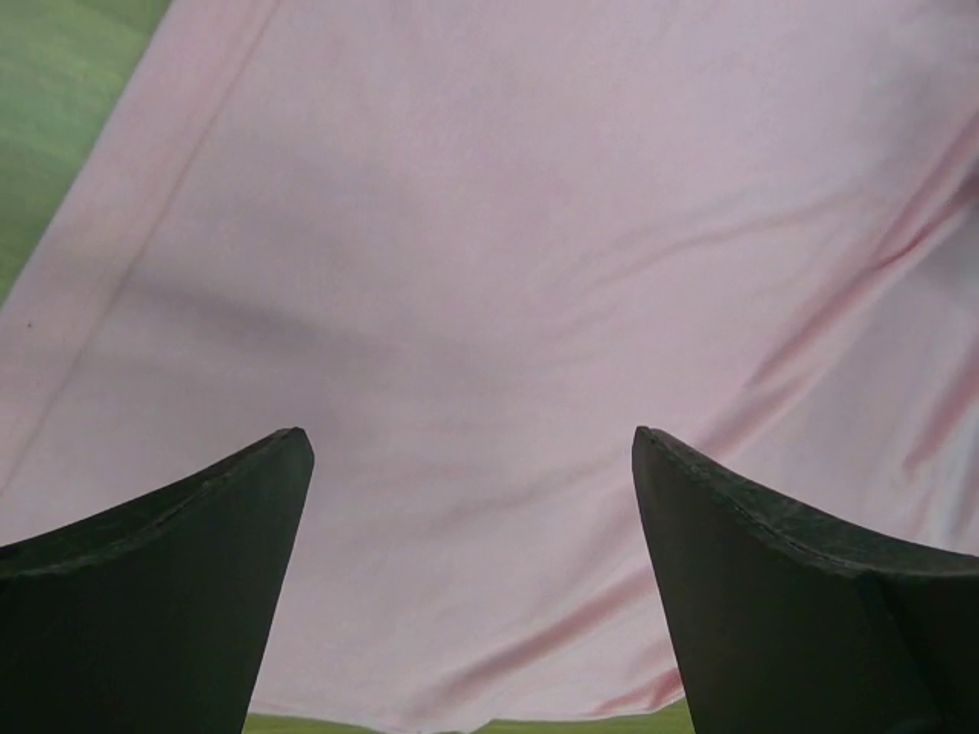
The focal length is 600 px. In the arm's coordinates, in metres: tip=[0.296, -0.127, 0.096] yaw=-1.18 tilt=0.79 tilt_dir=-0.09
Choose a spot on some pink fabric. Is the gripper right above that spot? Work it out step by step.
Pink fabric: pixel (470, 237)
Going straight down, the gripper lands at: (383, 377)
Error right in the image ≈ 0.035 m
Error up in the image ≈ 0.051 m
Image right, in the arm's axes = (cos(yaw), sin(yaw)) = (cos(-1.18), sin(-1.18)) = (0.381, -0.925)
Image up, in the arm's axes = (-sin(yaw), cos(yaw)) = (0.925, 0.381)
Move = error right × image right + error up × image up = 0.035 × (0.381, -0.925) + 0.051 × (0.925, 0.381) = (0.061, -0.013) m
New position = tip + move = (0.296, -0.127) + (0.061, -0.013) = (0.357, -0.140) m
Length of the move = √(0.061² + (-0.013)²) = 0.062 m
Lined up (within 0.02 m)? 0.062 ≥ 0.02, so no
